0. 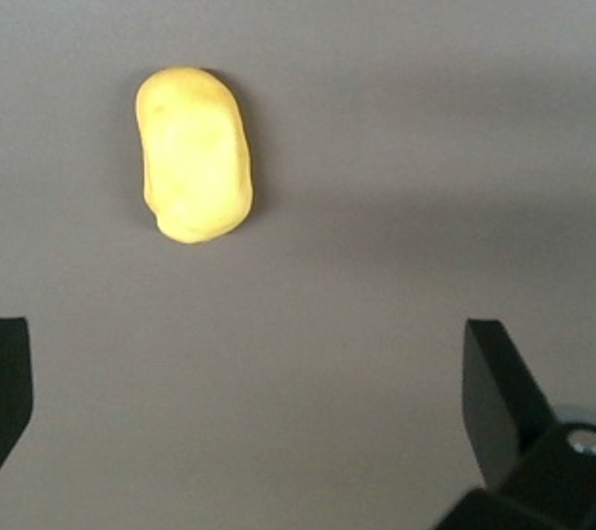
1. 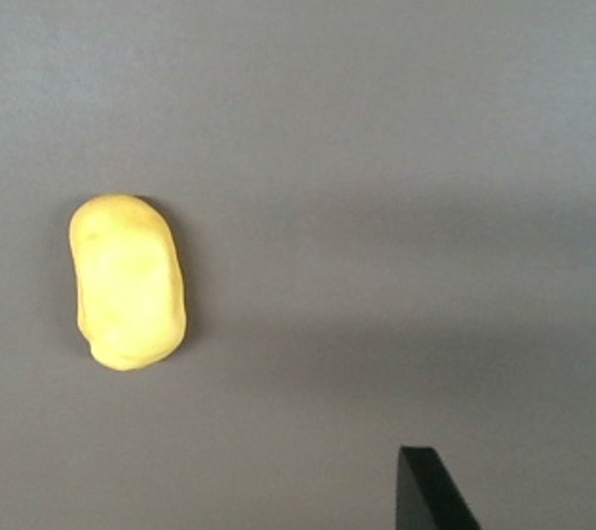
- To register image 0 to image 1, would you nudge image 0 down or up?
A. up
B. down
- B
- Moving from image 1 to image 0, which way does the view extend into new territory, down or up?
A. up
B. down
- B
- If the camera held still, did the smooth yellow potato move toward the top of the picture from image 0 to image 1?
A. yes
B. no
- B
